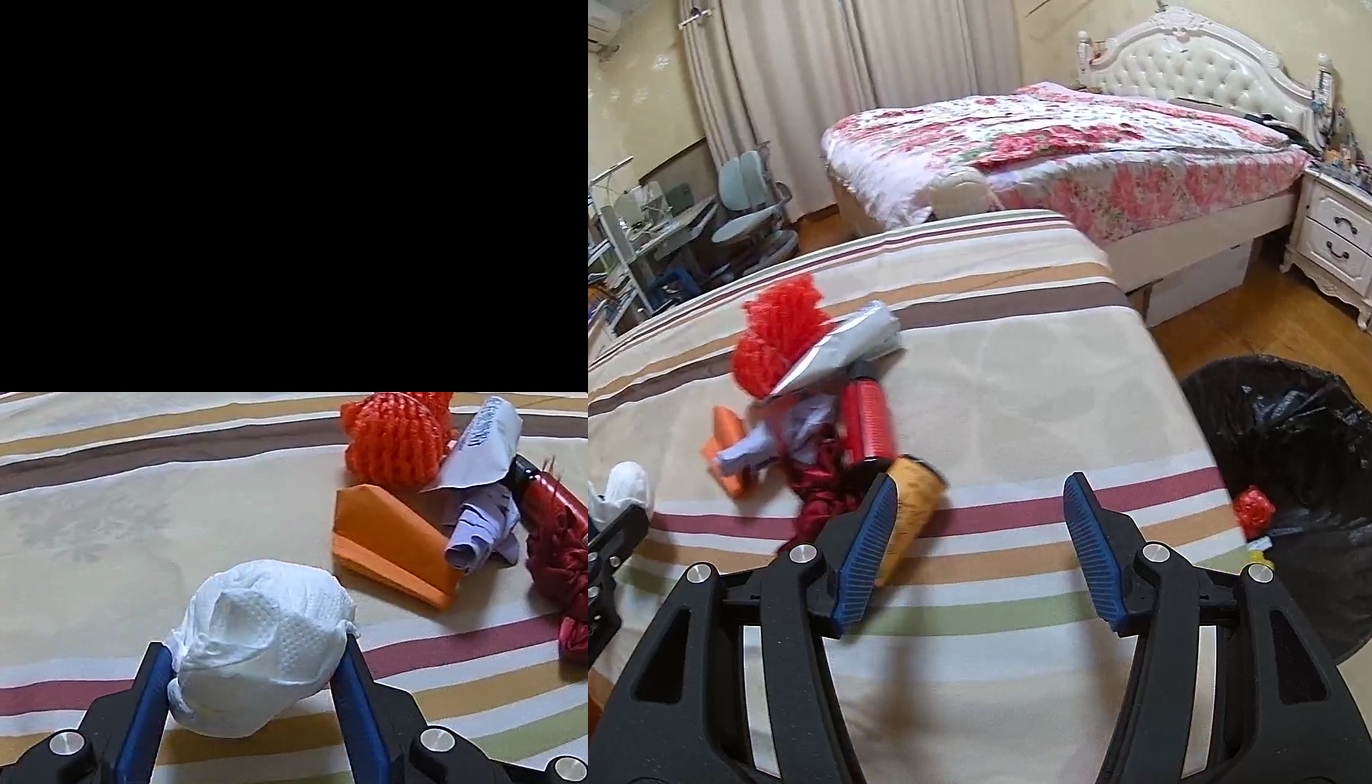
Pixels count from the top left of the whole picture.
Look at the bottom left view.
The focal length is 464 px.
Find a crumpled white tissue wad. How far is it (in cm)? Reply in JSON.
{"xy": [261, 635], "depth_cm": 9.6}
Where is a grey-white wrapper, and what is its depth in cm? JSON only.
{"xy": [480, 442], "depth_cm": 19.2}
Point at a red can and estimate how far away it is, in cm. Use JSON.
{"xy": [566, 521], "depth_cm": 16.4}
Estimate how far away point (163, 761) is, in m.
0.128
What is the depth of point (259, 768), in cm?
12.6
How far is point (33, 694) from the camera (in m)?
0.145
